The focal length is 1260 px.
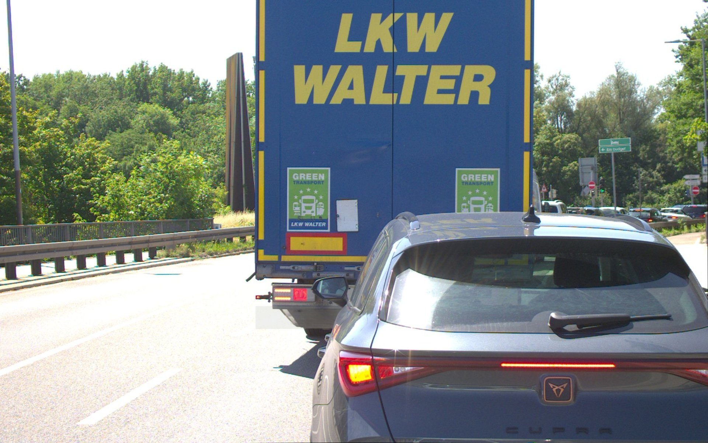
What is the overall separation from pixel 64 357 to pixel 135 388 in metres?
2.28

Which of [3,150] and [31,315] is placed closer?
[31,315]

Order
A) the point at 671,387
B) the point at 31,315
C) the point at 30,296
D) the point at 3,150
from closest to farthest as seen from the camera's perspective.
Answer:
the point at 671,387 < the point at 31,315 < the point at 30,296 < the point at 3,150

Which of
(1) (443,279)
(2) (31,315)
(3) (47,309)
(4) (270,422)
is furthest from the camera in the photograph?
(3) (47,309)

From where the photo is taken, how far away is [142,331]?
1506cm

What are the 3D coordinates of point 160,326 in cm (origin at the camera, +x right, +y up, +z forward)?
(-237, -135, 1569)

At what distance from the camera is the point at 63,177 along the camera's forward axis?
46.6 meters

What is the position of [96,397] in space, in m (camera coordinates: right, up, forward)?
(-2.02, -1.41, 10.00)

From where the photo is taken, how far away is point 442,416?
4.19 m

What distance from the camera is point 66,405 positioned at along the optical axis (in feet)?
31.1

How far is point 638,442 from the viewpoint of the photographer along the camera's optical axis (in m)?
4.14

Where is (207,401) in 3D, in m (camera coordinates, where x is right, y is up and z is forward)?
(-1.10, -1.40, 9.68)

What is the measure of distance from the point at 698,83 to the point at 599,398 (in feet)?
208

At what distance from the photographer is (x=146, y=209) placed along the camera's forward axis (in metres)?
42.7

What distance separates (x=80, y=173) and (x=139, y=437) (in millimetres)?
38173

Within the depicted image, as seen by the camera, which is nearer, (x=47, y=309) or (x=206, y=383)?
(x=206, y=383)

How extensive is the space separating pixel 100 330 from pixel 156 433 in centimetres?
691

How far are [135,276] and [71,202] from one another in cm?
1982

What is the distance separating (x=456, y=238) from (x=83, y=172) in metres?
41.9

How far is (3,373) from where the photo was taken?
1141 cm

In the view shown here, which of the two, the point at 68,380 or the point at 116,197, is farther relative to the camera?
the point at 116,197

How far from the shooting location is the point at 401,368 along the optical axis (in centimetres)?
427

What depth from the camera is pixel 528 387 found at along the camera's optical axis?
423cm
